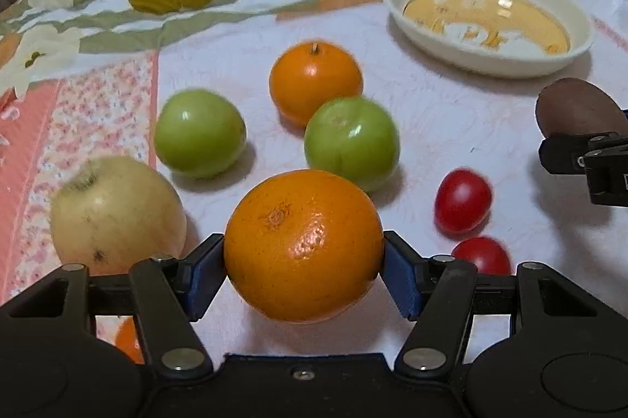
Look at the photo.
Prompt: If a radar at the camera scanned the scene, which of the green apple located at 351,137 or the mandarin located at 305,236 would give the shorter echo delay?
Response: the mandarin

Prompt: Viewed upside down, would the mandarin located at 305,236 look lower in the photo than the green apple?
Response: no

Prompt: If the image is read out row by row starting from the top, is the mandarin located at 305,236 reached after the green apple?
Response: yes

